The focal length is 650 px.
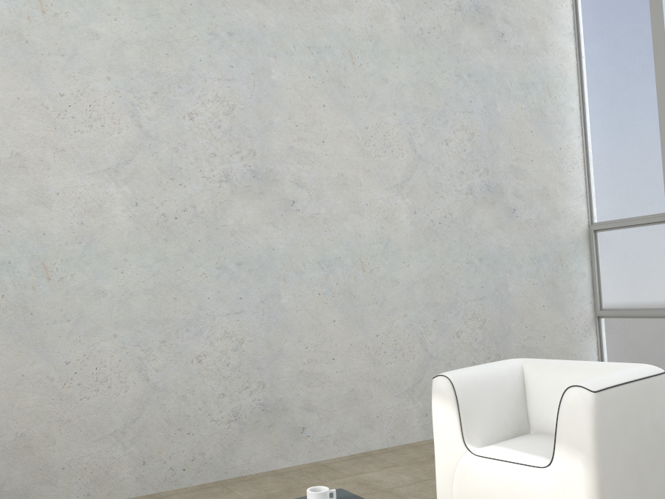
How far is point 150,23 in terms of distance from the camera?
4.02 meters

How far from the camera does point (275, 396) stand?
4215 millimetres

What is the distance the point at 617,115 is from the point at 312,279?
3.19 metres

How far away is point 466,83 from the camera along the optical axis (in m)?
5.27

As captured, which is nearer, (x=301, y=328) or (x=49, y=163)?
(x=49, y=163)

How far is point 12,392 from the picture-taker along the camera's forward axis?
11.4 feet

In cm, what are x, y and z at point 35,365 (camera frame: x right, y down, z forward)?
(-159, 62, 354)

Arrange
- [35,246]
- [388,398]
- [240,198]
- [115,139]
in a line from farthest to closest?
[388,398], [240,198], [115,139], [35,246]

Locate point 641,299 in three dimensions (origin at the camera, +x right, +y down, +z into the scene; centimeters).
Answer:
(260, 42, 545)

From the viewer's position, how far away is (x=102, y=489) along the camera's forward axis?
3655 mm

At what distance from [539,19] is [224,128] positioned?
3237 millimetres

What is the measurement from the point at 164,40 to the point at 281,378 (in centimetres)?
224

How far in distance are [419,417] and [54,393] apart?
97.9 inches

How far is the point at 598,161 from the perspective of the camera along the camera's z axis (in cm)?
582

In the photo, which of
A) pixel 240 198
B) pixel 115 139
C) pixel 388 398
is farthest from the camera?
pixel 388 398

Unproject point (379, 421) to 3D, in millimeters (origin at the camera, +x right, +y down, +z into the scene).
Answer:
(333, 1207, 4590)

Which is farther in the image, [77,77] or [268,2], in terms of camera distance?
[268,2]

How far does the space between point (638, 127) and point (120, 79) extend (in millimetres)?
4143

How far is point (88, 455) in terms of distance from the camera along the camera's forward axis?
364 cm

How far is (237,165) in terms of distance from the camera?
4219mm

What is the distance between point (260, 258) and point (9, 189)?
1495mm

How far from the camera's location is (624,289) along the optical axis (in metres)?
5.60

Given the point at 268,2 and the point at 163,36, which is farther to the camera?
the point at 268,2
